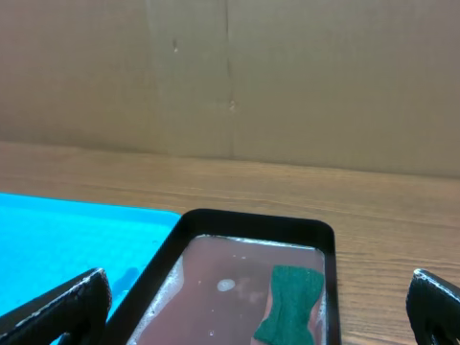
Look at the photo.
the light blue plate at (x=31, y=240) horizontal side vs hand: left
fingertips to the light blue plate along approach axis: 0.26 metres
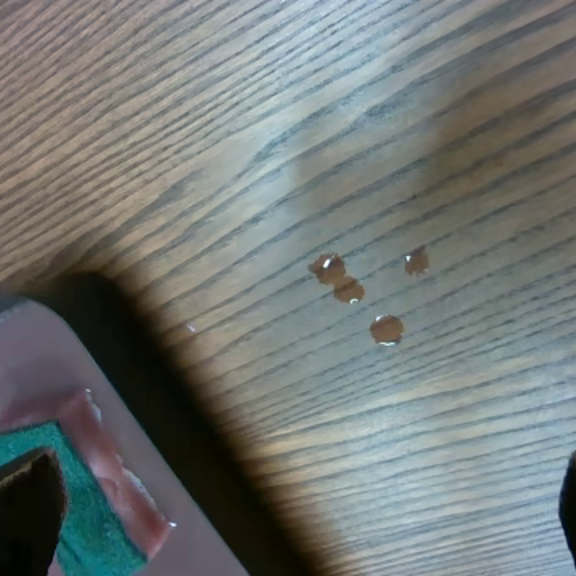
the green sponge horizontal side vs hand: left
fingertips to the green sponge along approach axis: 0.10 metres
